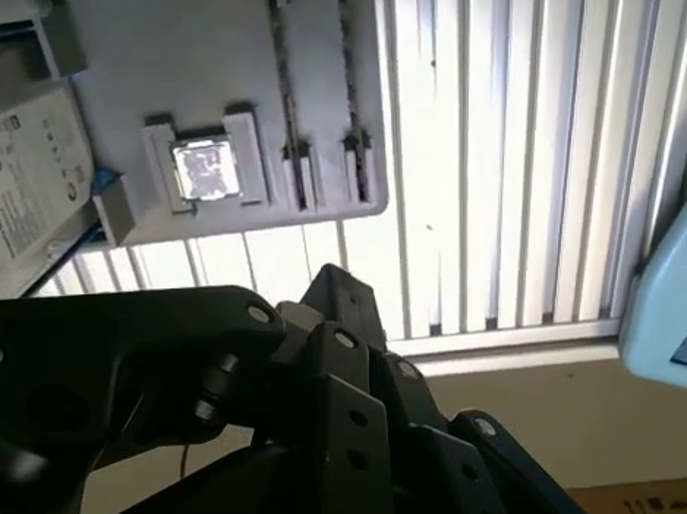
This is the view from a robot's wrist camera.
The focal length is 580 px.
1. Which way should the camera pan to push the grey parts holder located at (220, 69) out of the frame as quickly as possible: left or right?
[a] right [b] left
a
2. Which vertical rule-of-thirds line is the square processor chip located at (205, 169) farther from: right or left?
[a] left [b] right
b
